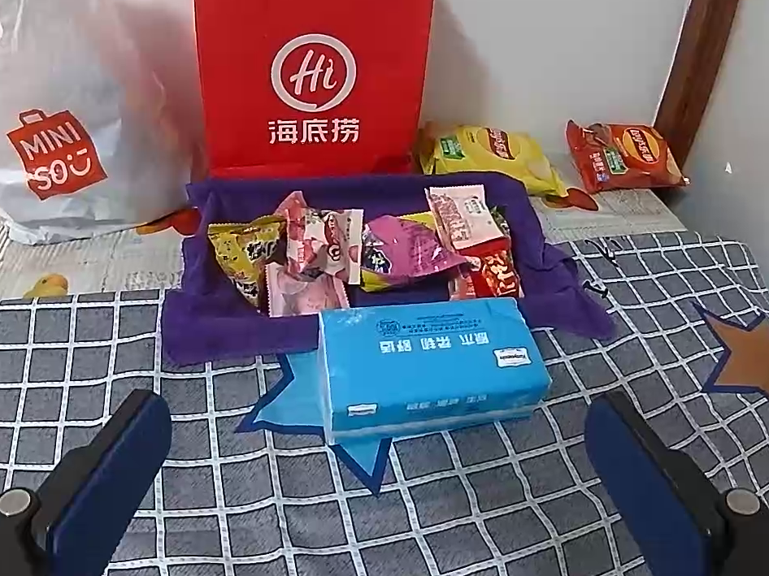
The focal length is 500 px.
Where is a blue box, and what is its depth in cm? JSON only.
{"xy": [437, 365], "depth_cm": 32.9}
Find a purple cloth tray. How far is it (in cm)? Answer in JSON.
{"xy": [207, 321], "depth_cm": 36.5}
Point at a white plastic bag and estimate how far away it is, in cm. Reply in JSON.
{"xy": [49, 105], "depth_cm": 37.3}
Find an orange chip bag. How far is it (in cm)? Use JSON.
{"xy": [614, 156], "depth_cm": 64.7}
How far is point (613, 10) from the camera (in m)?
0.58
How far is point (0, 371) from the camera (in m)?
0.34
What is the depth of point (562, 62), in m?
0.63
